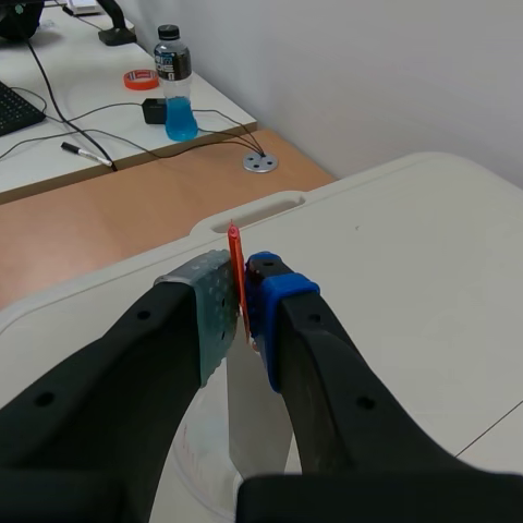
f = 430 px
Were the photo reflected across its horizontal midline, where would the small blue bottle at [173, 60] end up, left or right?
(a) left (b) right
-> (a)
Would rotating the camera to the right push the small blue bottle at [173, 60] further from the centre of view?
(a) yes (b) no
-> (a)
